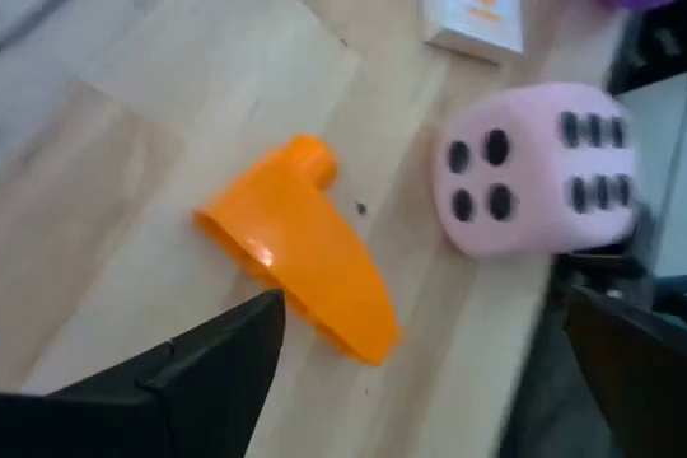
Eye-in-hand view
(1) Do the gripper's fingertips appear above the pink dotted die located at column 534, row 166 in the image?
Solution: no
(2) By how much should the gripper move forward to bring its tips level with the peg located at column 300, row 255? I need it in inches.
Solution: around 1.9 in
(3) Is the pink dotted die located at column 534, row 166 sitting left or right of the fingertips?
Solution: right
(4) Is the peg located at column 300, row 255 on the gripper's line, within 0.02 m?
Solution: no
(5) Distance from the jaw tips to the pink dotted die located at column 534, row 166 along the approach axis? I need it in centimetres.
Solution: around 8.0 cm
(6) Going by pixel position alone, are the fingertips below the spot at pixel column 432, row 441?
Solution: no
